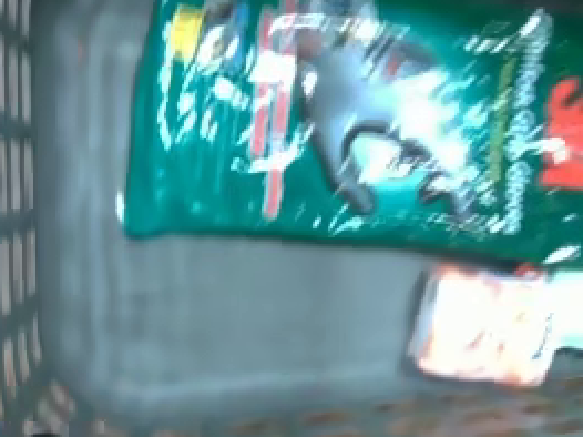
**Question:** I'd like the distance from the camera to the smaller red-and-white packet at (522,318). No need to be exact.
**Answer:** 0.38 meters

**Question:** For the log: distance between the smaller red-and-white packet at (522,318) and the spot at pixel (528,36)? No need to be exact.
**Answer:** 0.15 meters

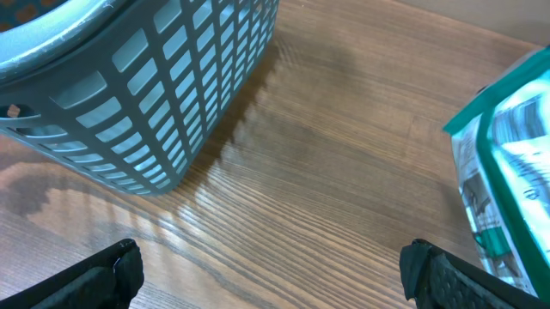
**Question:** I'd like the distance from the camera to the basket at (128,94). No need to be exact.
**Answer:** 0.17 meters

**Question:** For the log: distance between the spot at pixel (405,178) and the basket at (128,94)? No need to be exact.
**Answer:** 0.36 meters

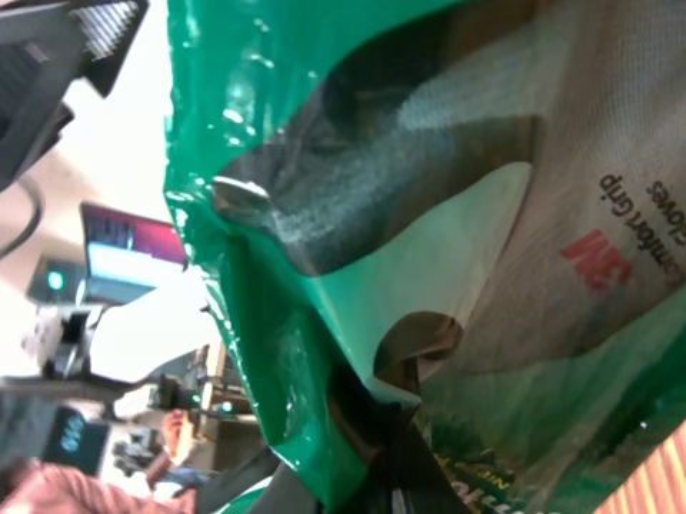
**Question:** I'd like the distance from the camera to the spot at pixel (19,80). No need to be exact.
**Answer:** 0.20 meters

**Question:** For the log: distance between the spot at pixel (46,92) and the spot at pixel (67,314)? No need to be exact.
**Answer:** 0.34 meters

